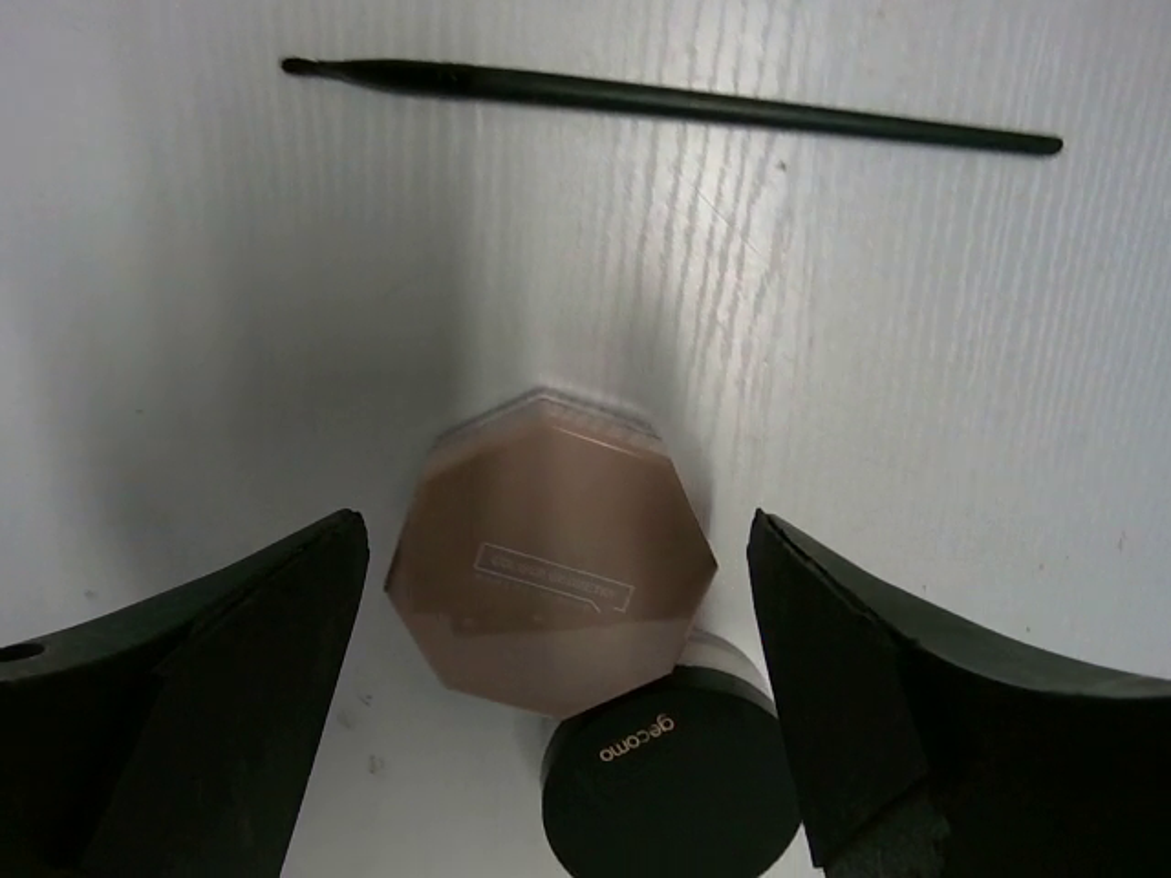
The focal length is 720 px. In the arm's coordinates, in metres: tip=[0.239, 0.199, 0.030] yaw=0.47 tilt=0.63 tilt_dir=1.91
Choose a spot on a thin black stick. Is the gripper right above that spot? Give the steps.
Thin black stick: at (388, 74)
Going straight down, the gripper lands at: (555, 529)
Offset right in the image ≈ -0.033 m
Offset up in the image ≈ 0.091 m
Image right, in the arm's axes = (cos(yaw), sin(yaw)) = (cos(0.47), sin(0.47)) = (0.892, 0.453)
Image up, in the arm's axes = (-sin(yaw), cos(yaw)) = (-0.453, 0.892)
Move = offset right × image right + offset up × image up = -0.033 × (0.892, 0.453) + 0.091 × (-0.453, 0.892) = (-0.071, 0.066) m
Goal = tip + move = (0.239, 0.199) + (-0.071, 0.066) = (0.168, 0.265) m
Distance to move = √((-0.071)² + 0.066²) = 0.097 m
Lined up (within 0.02 m)? 0.097 ≥ 0.02, so no
